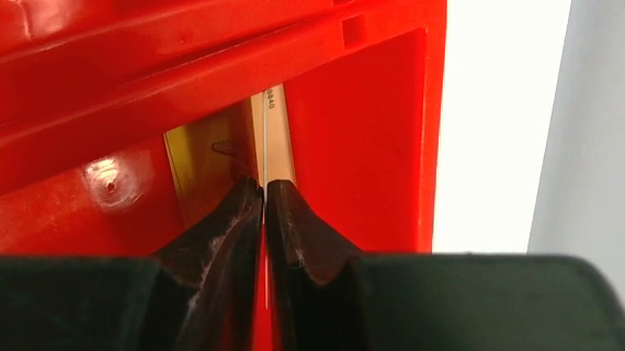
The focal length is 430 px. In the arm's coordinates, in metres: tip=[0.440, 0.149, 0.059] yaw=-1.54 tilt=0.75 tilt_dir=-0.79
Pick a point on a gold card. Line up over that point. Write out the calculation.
Gold card: at (274, 128)
Going straight down, the gripper lands at: (219, 151)
Offset right in the image ≈ 0.025 m
Offset up in the image ≈ 0.005 m
Image right, in the arm's axes = (cos(yaw), sin(yaw)) = (cos(-1.54), sin(-1.54)) = (0.031, -1.000)
Image up, in the arm's axes = (-sin(yaw), cos(yaw)) = (1.000, 0.031)
Move = offset right × image right + offset up × image up = 0.025 × (0.031, -1.000) + 0.005 × (1.000, 0.031) = (0.006, -0.025) m
New position = tip + move = (0.440, 0.149) + (0.006, -0.025) = (0.446, 0.124) m
Length of the move = √(0.006² + (-0.025)²) = 0.026 m
Lined up before the move (within 0.02 m)? 0.026 ≥ 0.02, so no
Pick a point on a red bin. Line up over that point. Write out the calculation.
Red bin: at (384, 112)
Going straight down, the gripper lands at: (219, 151)
Offset right in the image ≈ 0.030 m
Offset up in the image ≈ 0.027 m
Image right, in the arm's axes = (cos(yaw), sin(yaw)) = (cos(-1.54), sin(-1.54)) = (0.031, -1.000)
Image up, in the arm's axes = (-sin(yaw), cos(yaw)) = (1.000, 0.031)
Move = offset right × image right + offset up × image up = 0.030 × (0.031, -1.000) + 0.027 × (1.000, 0.031) = (0.028, -0.029) m
New position = tip + move = (0.440, 0.149) + (0.028, -0.029) = (0.468, 0.120) m
Length of the move = √(0.028² + (-0.029)²) = 0.040 m
Lined up before the move (within 0.02 m)? 0.040 ≥ 0.02, so no
